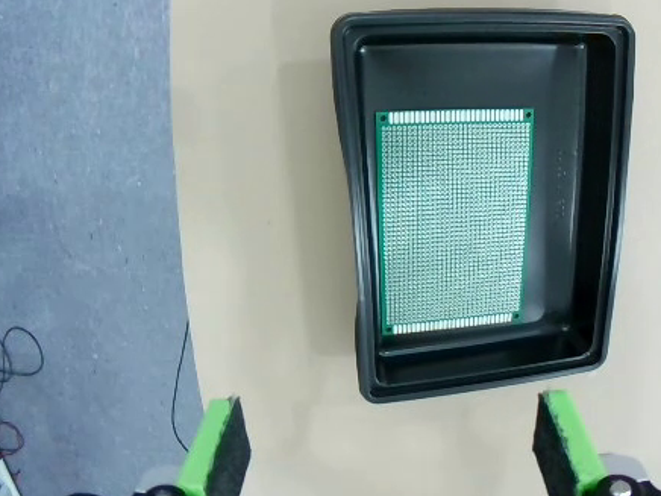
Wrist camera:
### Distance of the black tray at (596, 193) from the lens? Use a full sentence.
The camera is separated from the black tray at (596, 193) by 249mm.

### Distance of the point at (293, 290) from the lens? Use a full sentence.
The camera is separated from the point at (293, 290) by 284mm.

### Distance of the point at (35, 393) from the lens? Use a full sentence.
The camera is separated from the point at (35, 393) by 1325mm.

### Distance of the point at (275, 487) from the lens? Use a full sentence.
The camera is separated from the point at (275, 487) by 334mm.

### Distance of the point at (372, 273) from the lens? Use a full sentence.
The camera is separated from the point at (372, 273) by 261mm.

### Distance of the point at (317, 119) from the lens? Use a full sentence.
The camera is separated from the point at (317, 119) by 254mm.

